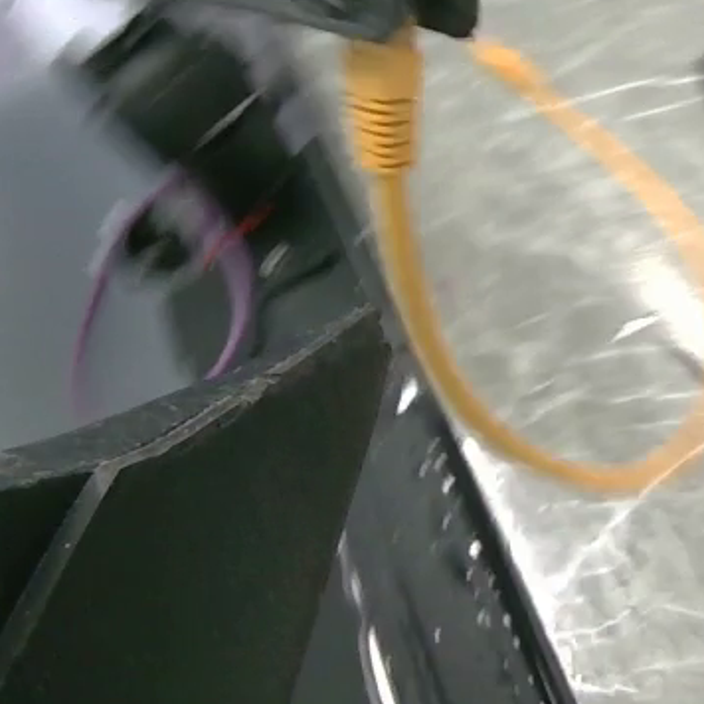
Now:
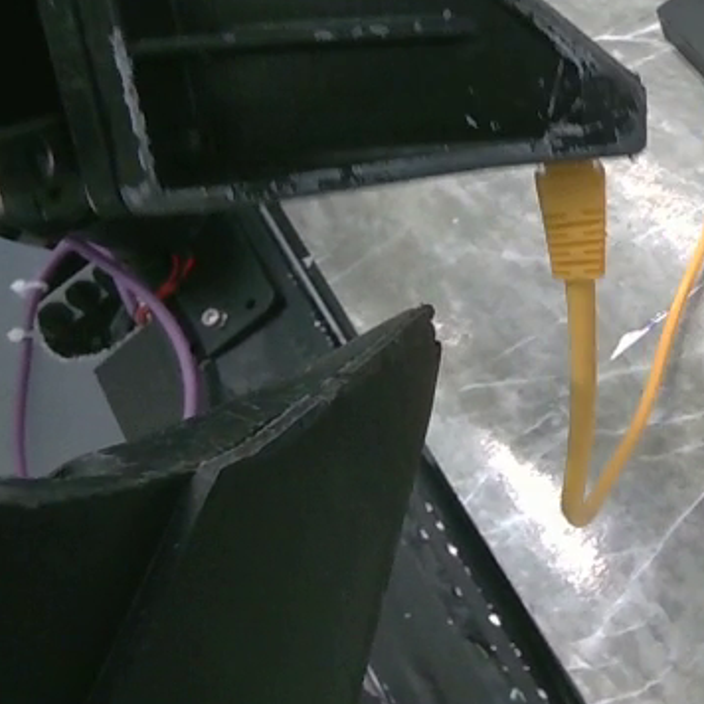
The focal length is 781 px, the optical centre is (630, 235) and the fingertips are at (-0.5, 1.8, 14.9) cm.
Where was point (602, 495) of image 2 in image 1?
[587, 454]
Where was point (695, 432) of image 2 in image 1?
[682, 408]
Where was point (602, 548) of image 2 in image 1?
[583, 499]
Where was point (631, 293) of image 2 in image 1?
[642, 288]
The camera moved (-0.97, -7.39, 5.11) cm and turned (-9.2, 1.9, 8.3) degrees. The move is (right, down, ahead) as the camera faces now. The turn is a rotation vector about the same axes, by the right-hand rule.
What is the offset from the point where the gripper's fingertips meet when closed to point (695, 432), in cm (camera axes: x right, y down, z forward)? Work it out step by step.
Same point in image 1: (682, 408)
Lens distortion: small
Corrected for the turn = (682, 408) rotated by (9.2, -1.9, -8.3) degrees = (670, 273)
Disparity in y = 273 - 432 = -159 px
Pixels from centre = 273 - 235 = 38 px
Depth = (focal length · move down - pixels from centre · move ahead) / disparity = (781 · (-7.39) - 38 · 5.11) / (-159) = (-5771.59 - 194.18) / (-159) = -5965.77 / (-159) = 37.5 cm
Right of the camera = (x - centre x) · depth / focal length = (695 - 630) · 37.5 / 781 = 3.1 cm
Down from the camera = (y - centre y) · depth / focal length = (432 - 235) · 37.5 / 781 = 9.5 cm
Offset = (right, down, depth) - fingertips = (3.1, 9.5, 37.5) - (-0.5, 1.8, 14.9) = (3.6, 7.7, 22.6) cm
Between the fingers? no
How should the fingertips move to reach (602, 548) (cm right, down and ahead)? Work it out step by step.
Same point in image 1: (583, 499)
Lens distortion: small
Corrected for the turn = (583, 499) rotated by (9.2, -1.9, -8.3) degrees = (588, 372)
Disparity in y = 372 - 548 = -176 px
Pixels from centre = 372 - 235 = 137 px
Depth = (focal length · move down - pixels from centre · move ahead) / disparity = (781 · (-7.39) - 137 · 5.11) / (-176) = (-5771.59 - 700.07) / (-176) = -6471.66 / (-176) = 36.8 cm
Right of the camera ≈ -1.3 cm
Down from the camera ≈ 14.9 cm
Offset = (right, down, depth) - fingertips = (-1.3, 14.9, 36.8) - (-0.5, 1.8, 14.9) = (-0.8, 13.1, 21.9) cm
Between the fingers? no
